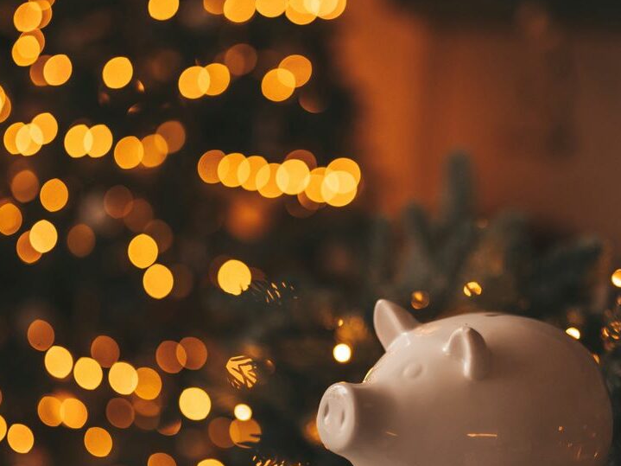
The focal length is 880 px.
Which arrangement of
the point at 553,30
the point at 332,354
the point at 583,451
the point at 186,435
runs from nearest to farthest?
the point at 583,451 → the point at 332,354 → the point at 186,435 → the point at 553,30

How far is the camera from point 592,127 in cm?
334

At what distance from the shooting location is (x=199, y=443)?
1.32m

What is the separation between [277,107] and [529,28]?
201 cm

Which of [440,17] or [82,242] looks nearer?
[82,242]

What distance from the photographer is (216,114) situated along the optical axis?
1464mm

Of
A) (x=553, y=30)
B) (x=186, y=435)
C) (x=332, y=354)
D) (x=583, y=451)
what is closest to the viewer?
(x=583, y=451)

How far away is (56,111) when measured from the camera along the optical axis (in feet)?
4.65

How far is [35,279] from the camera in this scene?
4.63 feet

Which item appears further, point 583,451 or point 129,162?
point 129,162

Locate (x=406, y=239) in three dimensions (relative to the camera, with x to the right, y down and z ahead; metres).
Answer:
(0.11, 0.01, 1.04)

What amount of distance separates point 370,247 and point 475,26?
8.85 feet

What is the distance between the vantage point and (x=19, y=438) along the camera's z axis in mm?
1404

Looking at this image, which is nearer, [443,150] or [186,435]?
[186,435]

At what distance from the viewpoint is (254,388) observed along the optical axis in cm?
70

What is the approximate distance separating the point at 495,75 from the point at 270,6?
2166 millimetres

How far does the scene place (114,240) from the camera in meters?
1.41

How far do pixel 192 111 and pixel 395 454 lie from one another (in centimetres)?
101

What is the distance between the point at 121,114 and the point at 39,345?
0.38 meters

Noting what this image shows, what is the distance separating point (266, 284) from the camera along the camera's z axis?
0.70 m

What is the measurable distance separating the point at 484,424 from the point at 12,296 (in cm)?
106

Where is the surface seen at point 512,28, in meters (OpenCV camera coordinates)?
(0.79, -0.80, 3.40)

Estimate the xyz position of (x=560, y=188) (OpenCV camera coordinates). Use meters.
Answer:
(0.98, -0.18, 3.40)
